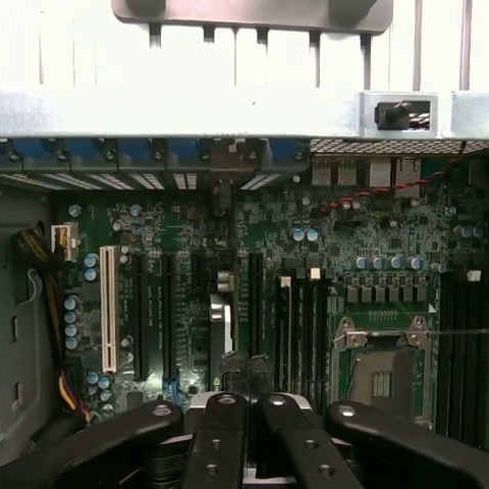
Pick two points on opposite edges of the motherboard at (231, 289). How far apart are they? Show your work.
Actual span ≈ 27.4 cm
Endpoints: (63, 287), (440, 293)
Span in pixels = √((440 - 63)² + (293 - 287)²) = 377 px
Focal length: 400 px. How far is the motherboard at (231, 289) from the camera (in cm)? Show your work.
Depth = focal length · actual span / span in pixels = 400 · 27.4 / 377 = 29.1 cm
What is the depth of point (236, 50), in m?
0.296
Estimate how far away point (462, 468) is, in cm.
7.8
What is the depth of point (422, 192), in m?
0.292
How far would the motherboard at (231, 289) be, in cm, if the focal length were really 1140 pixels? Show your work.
Depth = focal length · actual span / span in pixels = 1140 · 27.4 / 377 = 82.9 cm
